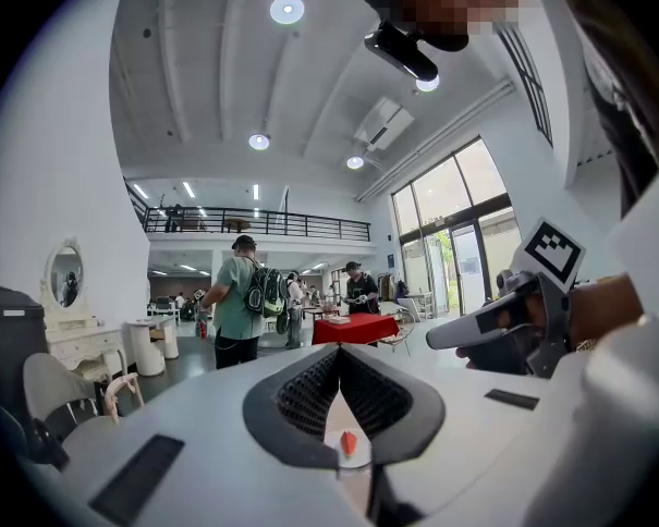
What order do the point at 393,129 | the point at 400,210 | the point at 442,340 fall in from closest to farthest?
the point at 442,340
the point at 393,129
the point at 400,210

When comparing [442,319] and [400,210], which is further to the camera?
[400,210]

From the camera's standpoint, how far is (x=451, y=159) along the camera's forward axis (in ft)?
11.19

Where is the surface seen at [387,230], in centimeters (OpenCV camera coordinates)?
(198.0, -114.4, 540.1)

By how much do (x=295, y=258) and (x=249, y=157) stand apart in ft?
12.47

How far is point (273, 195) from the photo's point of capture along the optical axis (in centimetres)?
583.7

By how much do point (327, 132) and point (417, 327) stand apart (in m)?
6.11

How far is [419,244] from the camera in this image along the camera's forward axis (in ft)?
15.18

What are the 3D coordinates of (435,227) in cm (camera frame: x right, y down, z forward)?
(294.7, -102.1, 405.5)

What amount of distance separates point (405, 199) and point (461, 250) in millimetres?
2524

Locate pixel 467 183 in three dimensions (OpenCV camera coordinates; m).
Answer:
(3.432, -2.001, 3.102)

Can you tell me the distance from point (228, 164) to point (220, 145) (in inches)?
29.48

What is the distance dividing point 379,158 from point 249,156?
4.38m

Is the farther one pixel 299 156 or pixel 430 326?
pixel 299 156

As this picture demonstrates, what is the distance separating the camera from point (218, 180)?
461.4cm

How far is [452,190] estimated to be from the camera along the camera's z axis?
3514 mm

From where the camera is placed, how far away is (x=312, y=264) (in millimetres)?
6234

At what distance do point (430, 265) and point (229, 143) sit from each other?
7414mm

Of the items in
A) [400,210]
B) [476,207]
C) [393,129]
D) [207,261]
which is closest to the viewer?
[476,207]

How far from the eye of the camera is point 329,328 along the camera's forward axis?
1.64 m

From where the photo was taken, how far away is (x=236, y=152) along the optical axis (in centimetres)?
444.5

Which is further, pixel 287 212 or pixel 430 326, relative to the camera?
pixel 287 212

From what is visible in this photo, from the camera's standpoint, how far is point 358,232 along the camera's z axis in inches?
234.09
